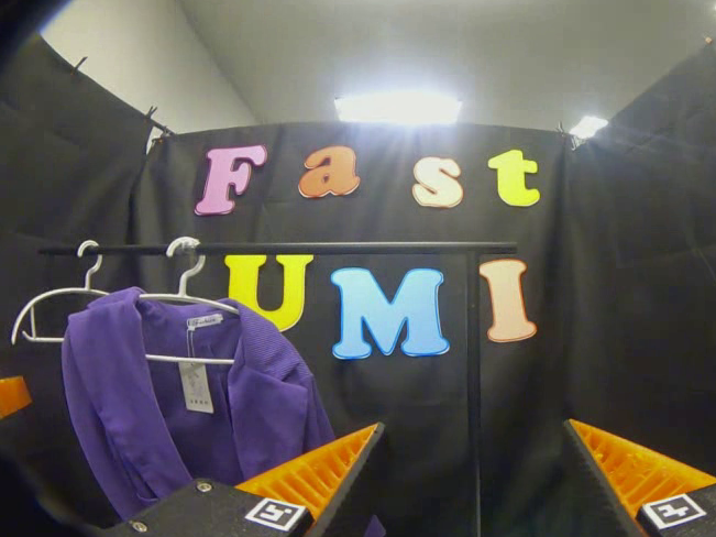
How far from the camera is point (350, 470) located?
115 millimetres

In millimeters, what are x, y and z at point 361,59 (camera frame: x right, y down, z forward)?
(-129, -1866, 2390)

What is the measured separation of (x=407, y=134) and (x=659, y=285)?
3.617 feet

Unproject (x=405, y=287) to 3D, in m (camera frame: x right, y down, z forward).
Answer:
(0.147, 0.068, 1.090)

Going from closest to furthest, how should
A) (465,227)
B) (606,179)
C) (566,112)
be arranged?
(606,179) < (465,227) < (566,112)

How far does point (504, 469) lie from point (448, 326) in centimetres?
60.0

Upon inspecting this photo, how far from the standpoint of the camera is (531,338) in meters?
0.99

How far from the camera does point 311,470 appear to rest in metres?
0.11

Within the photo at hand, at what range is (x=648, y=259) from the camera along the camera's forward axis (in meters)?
0.64

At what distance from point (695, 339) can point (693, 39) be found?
9.099 feet

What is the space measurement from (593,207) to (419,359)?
80.3cm

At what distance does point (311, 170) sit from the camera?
4.313 ft

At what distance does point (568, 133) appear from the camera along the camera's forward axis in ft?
4.05

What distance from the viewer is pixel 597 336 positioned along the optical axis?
32.97 inches

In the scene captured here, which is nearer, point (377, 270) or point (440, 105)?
point (377, 270)

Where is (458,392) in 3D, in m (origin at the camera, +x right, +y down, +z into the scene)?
(0.280, 0.426, 0.969)

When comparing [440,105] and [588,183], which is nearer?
[588,183]

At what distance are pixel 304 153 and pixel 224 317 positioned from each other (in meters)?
1.02

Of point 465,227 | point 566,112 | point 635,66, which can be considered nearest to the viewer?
point 465,227

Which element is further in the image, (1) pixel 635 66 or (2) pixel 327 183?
(1) pixel 635 66

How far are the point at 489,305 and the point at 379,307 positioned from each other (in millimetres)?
344

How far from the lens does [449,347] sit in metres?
1.01

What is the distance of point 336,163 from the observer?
1.31 meters
